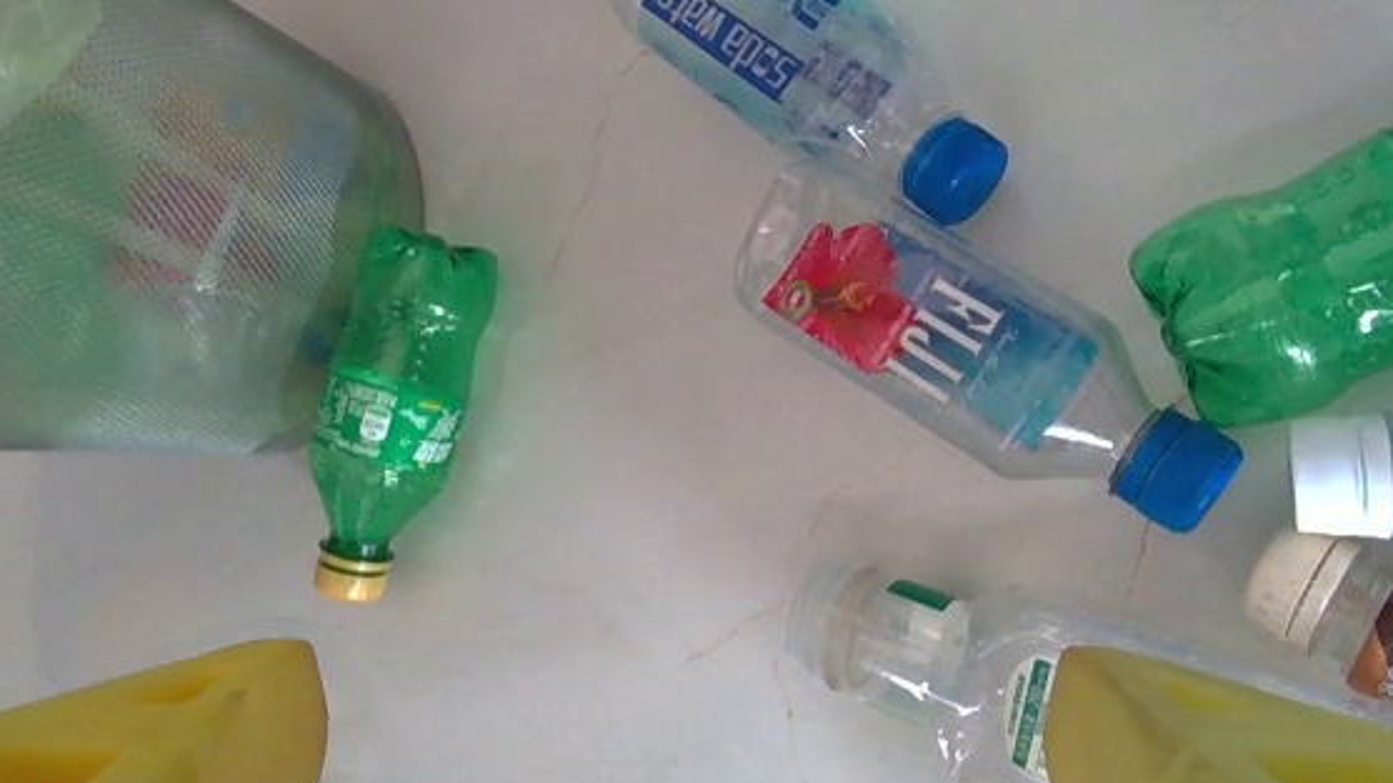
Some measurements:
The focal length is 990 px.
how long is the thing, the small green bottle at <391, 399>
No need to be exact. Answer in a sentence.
It's 146 millimeters long.

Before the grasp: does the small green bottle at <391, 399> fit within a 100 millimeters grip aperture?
Yep.

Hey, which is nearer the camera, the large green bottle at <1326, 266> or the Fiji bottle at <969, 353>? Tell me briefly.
Going with the large green bottle.

